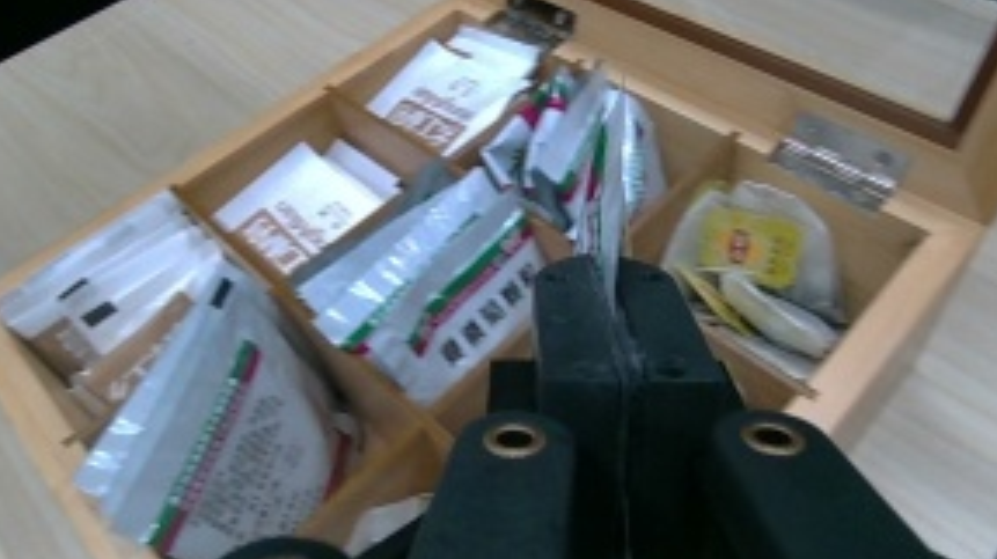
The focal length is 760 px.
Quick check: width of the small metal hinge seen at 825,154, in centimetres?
2.0 cm
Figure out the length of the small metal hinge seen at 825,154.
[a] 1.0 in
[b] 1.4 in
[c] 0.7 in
b
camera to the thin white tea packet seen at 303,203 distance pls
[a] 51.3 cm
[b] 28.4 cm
b
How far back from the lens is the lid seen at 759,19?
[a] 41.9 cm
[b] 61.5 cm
a
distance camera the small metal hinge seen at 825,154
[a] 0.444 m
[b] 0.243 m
b
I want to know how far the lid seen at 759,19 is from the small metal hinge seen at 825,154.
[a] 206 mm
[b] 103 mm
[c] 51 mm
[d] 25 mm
a
